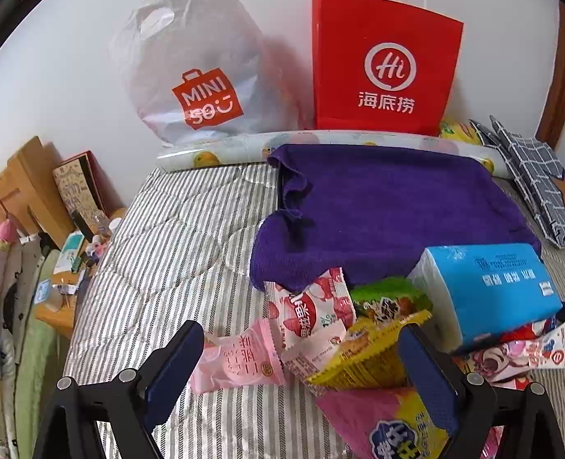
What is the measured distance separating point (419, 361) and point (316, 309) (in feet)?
0.364

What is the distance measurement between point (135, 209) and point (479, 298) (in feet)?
1.377

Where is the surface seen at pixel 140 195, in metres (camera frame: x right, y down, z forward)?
(-0.226, -0.058, 0.353)

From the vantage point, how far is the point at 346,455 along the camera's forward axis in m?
0.120

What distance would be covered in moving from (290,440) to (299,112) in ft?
1.517

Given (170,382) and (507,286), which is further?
(507,286)

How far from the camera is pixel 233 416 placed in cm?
14.7

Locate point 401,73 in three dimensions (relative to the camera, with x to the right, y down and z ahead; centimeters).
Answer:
(17.8, -25.1, 31.1)

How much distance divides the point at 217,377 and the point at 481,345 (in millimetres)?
201

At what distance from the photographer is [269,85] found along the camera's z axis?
1.079ft

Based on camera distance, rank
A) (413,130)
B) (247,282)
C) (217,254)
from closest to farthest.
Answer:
(247,282), (217,254), (413,130)

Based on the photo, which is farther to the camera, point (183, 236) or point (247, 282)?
point (183, 236)

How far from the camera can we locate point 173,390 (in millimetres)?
72

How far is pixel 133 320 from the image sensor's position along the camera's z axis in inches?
8.22

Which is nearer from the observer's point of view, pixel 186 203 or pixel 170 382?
pixel 170 382

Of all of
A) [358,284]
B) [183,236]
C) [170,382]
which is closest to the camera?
[170,382]

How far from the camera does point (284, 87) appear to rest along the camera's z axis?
362 millimetres

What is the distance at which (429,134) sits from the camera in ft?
1.231

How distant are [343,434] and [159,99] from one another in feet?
1.488

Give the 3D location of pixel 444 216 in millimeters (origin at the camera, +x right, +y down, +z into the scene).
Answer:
(209, -21, 279)

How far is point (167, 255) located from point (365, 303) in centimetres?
21.5

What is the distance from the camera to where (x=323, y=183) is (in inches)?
13.01

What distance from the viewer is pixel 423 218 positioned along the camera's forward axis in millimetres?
278
